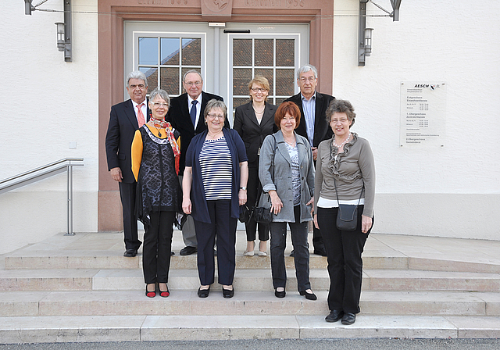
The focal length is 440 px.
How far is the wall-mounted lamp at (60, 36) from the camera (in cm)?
580.5
